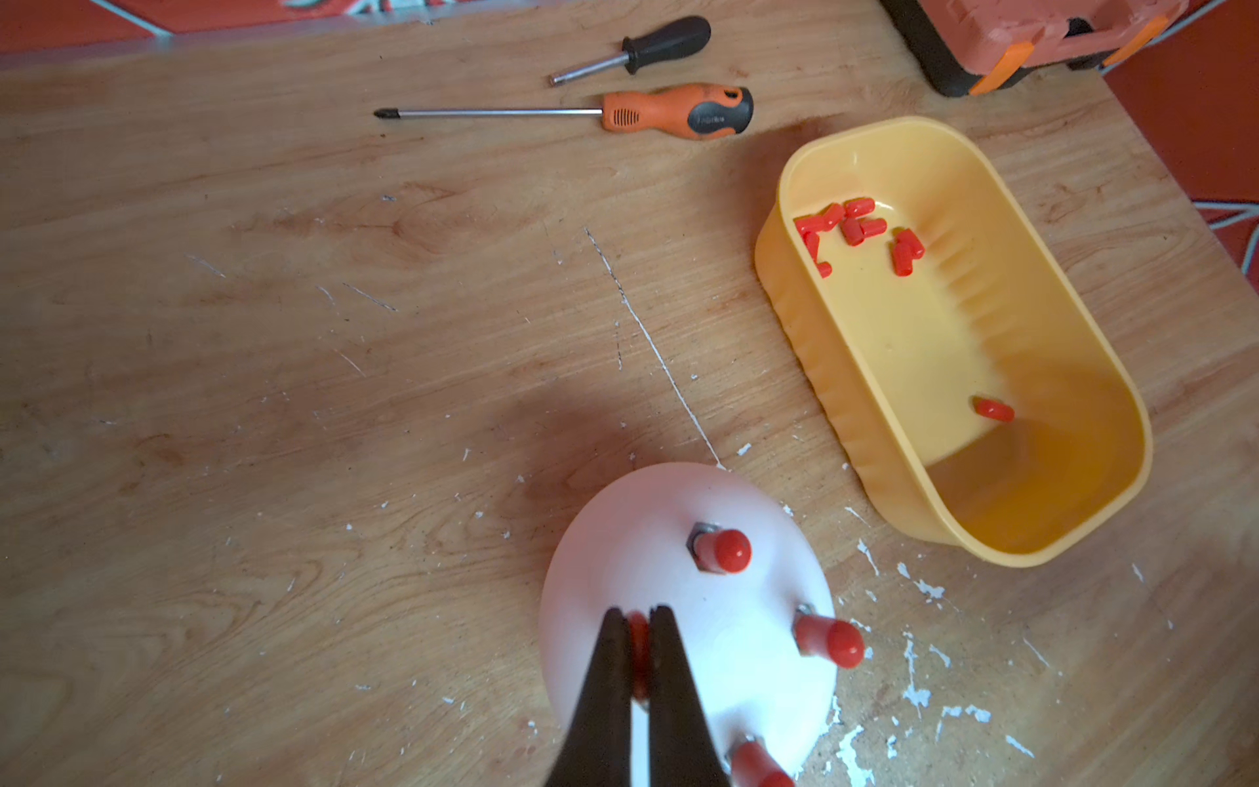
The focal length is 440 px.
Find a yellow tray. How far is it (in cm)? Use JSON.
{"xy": [981, 326], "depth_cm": 31.8}
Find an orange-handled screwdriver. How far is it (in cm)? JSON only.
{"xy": [688, 110], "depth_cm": 30.9}
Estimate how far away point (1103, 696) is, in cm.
27.3
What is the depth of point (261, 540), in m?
0.217
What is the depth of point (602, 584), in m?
0.143
